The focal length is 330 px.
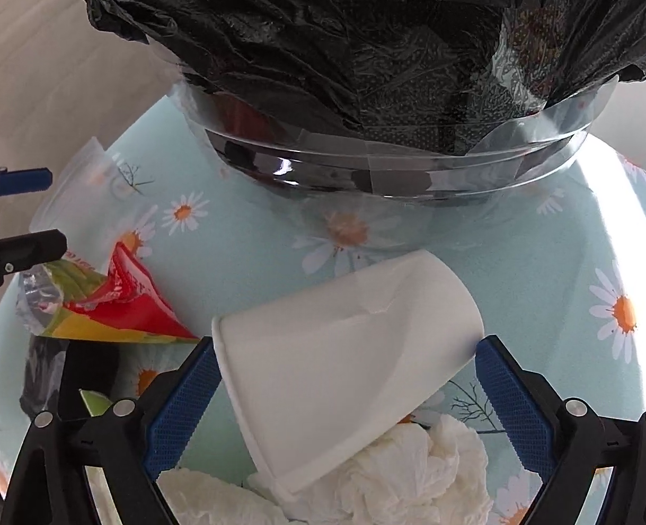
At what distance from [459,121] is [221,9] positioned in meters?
0.059

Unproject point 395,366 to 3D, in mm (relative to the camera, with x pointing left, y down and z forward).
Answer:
(-23, 33, 99)

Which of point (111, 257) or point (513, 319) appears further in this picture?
point (111, 257)

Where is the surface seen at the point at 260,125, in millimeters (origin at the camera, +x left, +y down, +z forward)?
(18, -39, 87)

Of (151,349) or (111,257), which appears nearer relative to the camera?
(151,349)

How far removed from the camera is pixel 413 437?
10.7 cm

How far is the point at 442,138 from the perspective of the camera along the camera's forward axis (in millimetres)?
73

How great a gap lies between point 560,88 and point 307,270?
14.7 centimetres

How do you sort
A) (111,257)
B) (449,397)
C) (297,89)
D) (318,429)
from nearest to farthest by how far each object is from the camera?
(297,89), (318,429), (449,397), (111,257)

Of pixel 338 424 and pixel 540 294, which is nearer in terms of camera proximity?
pixel 338 424

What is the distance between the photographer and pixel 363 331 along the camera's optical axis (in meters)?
0.103

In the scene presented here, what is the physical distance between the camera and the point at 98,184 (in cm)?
24.8

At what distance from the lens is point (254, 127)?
0.089m

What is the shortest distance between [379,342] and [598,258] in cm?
16.1

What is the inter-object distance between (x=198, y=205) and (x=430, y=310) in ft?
0.560

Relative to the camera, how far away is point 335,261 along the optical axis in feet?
0.582

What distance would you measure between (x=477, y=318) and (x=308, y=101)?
0.091m

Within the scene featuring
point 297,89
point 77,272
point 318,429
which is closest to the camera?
point 297,89

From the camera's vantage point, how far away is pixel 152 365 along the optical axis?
0.544 feet

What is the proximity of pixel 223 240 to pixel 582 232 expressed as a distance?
228 millimetres

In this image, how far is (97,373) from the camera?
5.38 inches

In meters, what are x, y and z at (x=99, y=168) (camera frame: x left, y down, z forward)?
(0.224, -0.090, 0.260)

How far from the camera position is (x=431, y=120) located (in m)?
0.068
